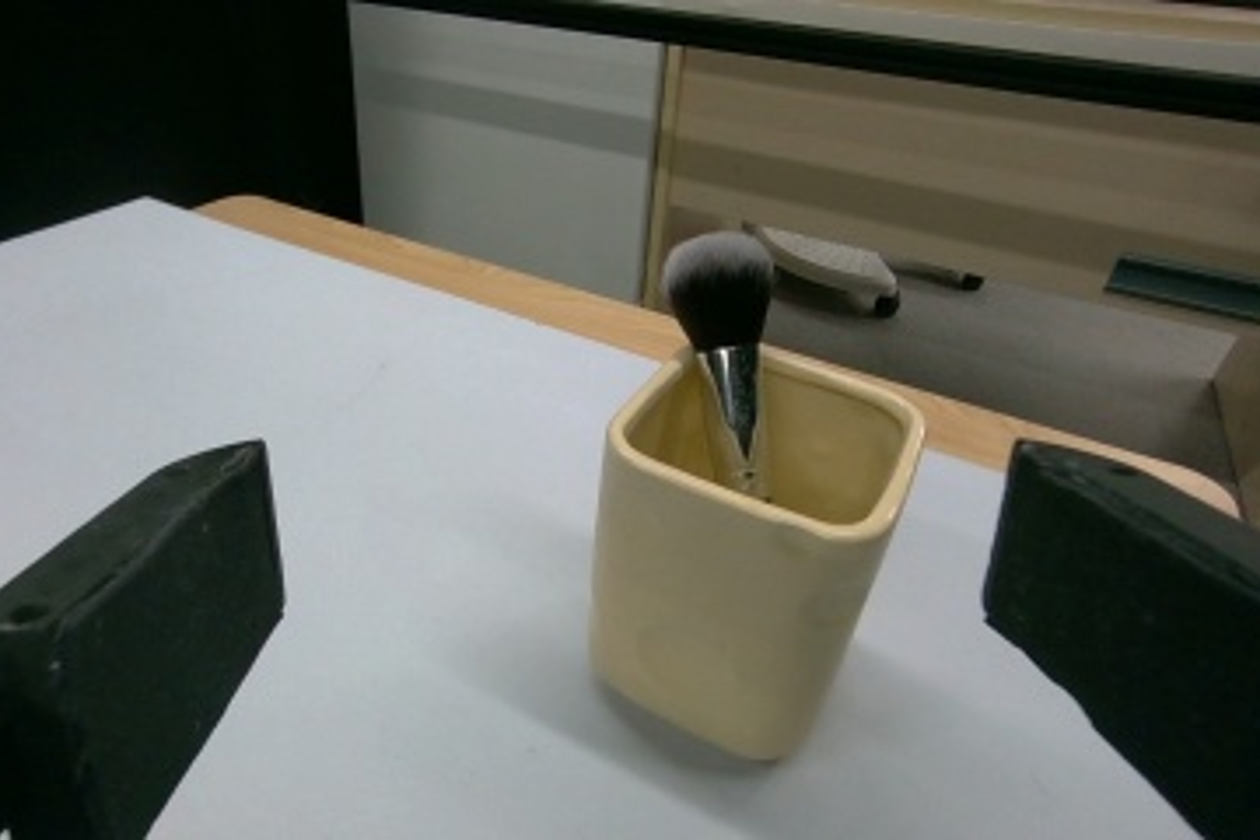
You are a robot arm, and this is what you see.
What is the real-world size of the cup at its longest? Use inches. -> 5.0 inches.
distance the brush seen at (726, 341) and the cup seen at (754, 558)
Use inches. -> 2.9 inches.
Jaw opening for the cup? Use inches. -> 3.0 inches.
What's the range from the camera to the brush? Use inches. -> 9.4 inches.
